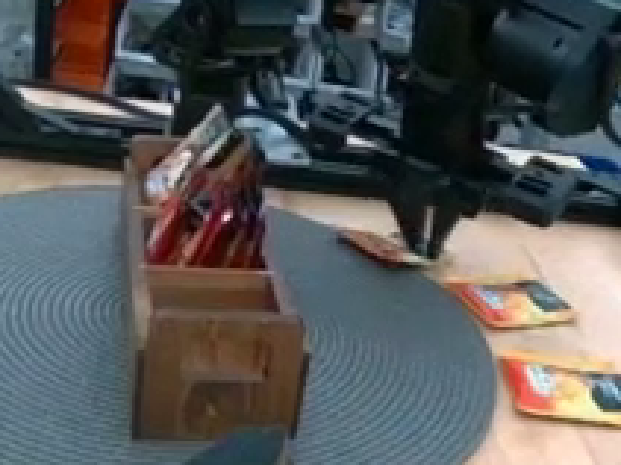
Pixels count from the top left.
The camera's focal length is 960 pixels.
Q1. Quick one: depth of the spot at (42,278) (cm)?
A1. 55.8 cm or so.

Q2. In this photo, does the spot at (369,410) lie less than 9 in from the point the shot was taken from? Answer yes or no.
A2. No

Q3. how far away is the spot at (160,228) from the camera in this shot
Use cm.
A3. Roughly 51.3 cm.

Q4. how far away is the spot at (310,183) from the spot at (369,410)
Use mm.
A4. It's about 298 mm.

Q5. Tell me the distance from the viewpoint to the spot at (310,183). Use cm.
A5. It's roughly 75.4 cm from the lens.

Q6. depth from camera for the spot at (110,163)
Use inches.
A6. Approximately 28.6 in.

